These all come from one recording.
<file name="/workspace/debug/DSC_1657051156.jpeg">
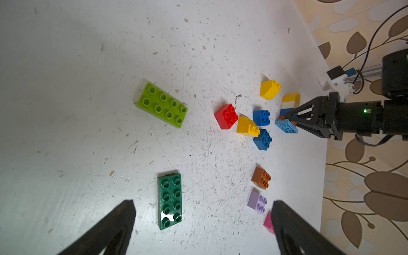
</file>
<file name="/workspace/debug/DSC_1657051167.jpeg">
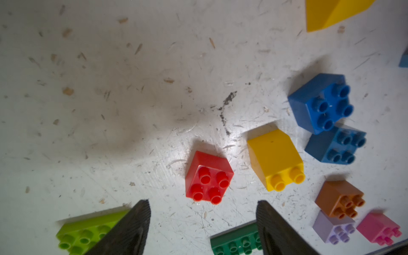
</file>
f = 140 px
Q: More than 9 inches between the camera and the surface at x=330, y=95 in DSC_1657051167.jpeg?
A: No
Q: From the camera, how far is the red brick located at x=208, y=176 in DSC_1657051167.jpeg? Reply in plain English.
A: Around 4.2 inches.
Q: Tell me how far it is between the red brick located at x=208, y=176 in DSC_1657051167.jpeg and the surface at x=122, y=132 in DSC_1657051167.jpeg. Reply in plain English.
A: The distance is about 2.8 inches.
